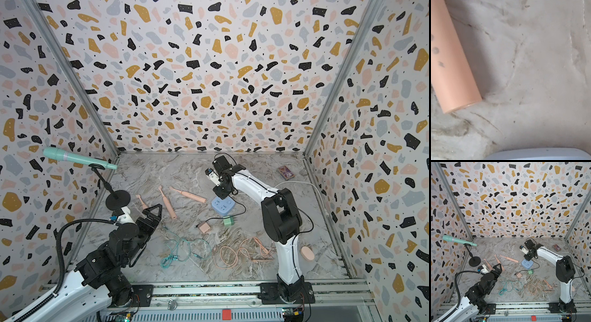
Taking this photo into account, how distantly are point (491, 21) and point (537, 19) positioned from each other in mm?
31

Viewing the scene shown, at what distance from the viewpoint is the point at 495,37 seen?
0.167 m

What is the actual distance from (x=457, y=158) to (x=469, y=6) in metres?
0.099

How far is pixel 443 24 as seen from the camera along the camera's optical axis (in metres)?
0.153

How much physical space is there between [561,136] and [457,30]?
9.9 cm

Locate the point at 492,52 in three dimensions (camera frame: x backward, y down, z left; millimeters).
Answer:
(-167, -17, 11)

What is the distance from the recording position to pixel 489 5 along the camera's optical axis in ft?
0.556

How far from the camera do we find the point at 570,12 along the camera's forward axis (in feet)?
0.527

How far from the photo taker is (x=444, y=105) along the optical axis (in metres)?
0.149

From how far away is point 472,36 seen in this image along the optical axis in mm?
170

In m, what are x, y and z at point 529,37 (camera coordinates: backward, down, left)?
(-0.164, -0.027, -0.015)

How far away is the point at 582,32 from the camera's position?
0.158 metres

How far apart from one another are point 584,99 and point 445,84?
0.299ft

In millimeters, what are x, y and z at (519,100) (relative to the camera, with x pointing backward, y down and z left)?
(-162, 14, -7)

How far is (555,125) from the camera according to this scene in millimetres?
156

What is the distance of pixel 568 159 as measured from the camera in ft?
0.408

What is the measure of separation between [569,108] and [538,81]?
0.029m
